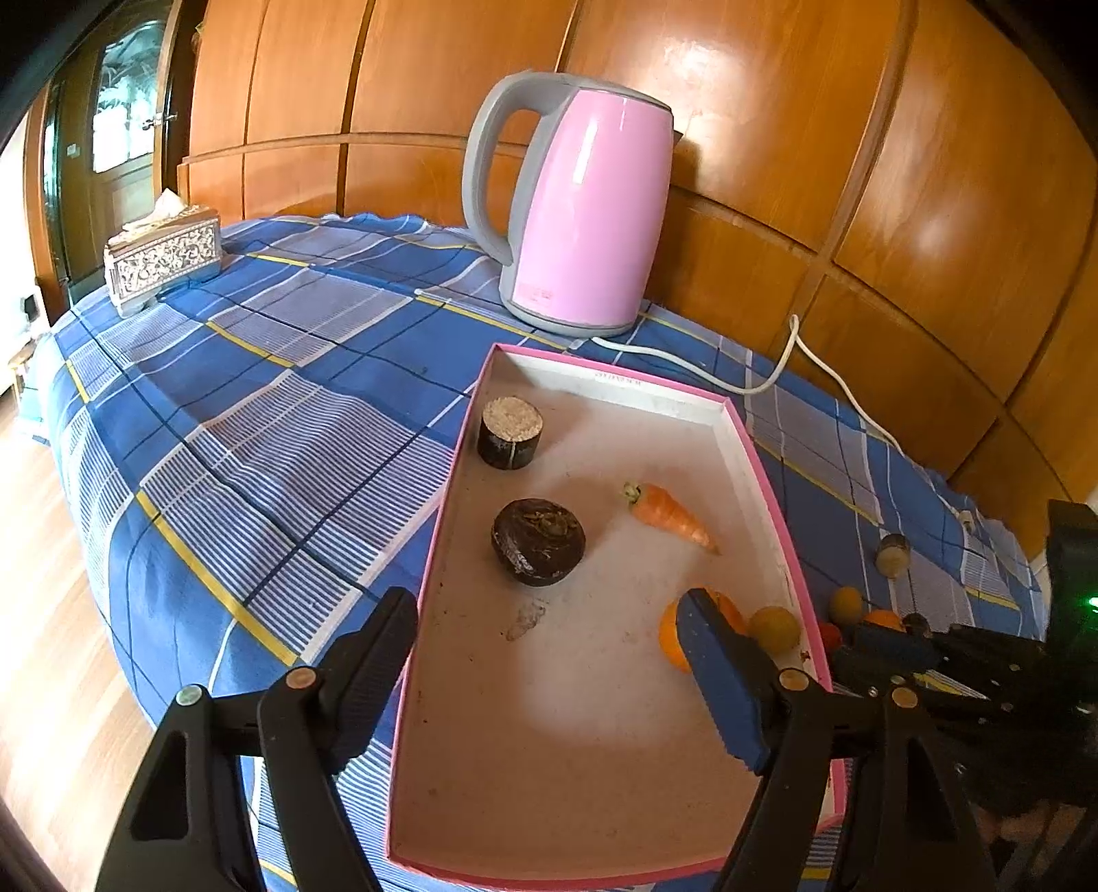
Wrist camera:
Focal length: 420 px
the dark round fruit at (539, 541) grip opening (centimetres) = 4.2
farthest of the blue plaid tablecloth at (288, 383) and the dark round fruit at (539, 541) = blue plaid tablecloth
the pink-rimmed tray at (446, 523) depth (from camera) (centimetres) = 18.6
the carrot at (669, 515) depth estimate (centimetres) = 22.6
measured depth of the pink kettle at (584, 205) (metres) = 0.295
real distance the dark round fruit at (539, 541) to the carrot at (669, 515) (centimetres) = 8.2
